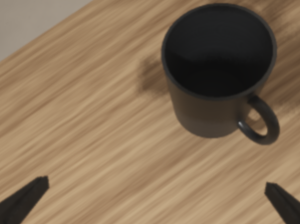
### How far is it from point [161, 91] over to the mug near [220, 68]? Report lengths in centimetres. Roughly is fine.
Straight line: 8 centimetres.

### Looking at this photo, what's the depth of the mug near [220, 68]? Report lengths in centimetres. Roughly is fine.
30 centimetres, roughly.

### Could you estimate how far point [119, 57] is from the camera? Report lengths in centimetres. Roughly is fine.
Approximately 34 centimetres.

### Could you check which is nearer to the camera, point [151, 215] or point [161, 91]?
Point [151, 215] is nearer the lens.

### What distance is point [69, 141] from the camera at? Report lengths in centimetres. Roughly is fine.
31 centimetres or so.

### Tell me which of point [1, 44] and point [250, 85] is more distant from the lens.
The more distant is point [1, 44].

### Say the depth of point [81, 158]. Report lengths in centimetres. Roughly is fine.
30 centimetres.

